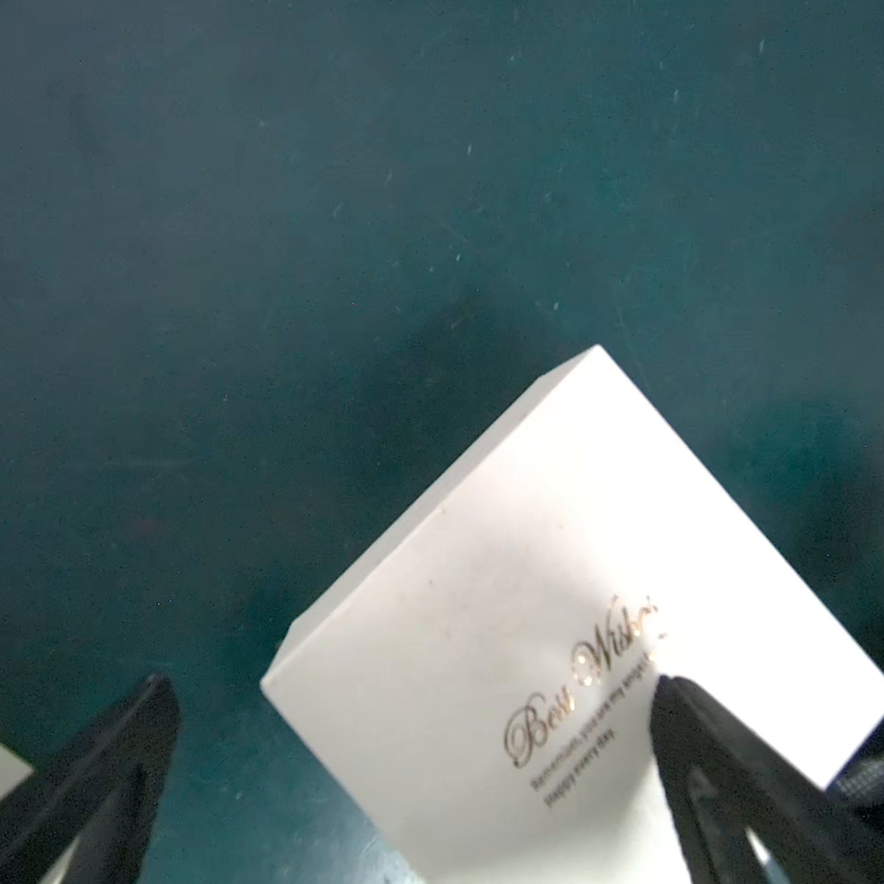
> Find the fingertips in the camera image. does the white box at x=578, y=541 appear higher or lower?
higher
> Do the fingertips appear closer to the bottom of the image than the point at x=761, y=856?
no
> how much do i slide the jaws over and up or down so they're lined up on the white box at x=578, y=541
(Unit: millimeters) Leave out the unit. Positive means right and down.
[30, -28]
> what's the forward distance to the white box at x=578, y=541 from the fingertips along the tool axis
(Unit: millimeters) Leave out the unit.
13
